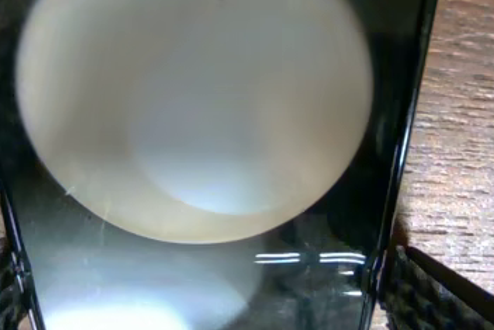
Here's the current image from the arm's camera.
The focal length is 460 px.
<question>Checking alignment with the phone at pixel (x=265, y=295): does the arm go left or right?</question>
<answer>Right</answer>
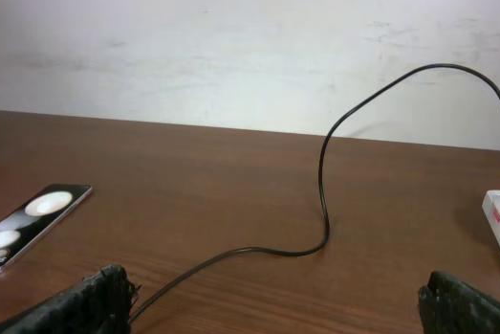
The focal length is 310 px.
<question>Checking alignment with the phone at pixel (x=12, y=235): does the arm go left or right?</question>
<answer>Left</answer>
